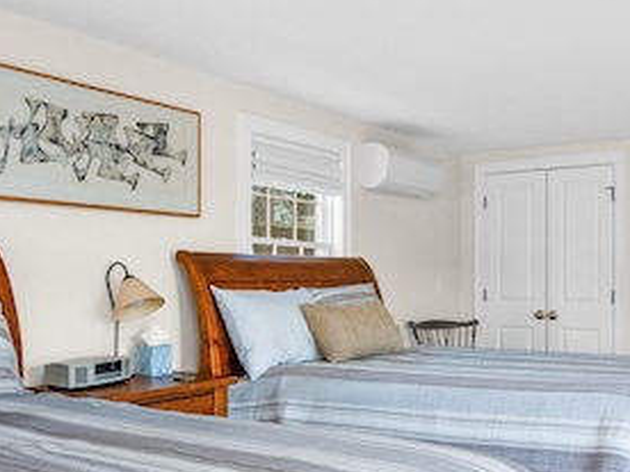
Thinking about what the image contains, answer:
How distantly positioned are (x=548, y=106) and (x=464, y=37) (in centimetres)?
141

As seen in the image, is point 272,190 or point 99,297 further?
point 272,190

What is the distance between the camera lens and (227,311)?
369cm

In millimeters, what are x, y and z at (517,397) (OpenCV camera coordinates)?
(735, 589, 2778)

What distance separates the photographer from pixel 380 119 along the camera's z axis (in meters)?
5.05

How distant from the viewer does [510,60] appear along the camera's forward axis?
12.1ft

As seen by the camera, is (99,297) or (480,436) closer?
(480,436)

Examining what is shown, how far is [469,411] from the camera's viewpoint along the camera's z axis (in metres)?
2.82

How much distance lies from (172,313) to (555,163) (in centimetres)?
330

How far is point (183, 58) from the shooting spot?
3826 mm

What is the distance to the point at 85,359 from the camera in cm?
314

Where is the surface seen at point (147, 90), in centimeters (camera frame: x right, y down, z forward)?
(-78, -68, 381)

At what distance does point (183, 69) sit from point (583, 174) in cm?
318

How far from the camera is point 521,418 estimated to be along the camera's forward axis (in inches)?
107

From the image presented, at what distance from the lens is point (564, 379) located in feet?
9.67

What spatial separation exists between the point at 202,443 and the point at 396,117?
3.49 meters

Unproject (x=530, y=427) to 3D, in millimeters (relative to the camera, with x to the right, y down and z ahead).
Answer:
(759, 674, 2677)

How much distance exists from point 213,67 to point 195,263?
0.98 metres

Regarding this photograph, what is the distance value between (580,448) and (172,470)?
1.57 m

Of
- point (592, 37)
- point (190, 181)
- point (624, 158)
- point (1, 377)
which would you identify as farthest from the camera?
point (624, 158)

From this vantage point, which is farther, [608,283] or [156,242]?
[608,283]

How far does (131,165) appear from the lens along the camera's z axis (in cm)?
369

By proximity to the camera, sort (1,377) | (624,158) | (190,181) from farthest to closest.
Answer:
(624,158) → (190,181) → (1,377)
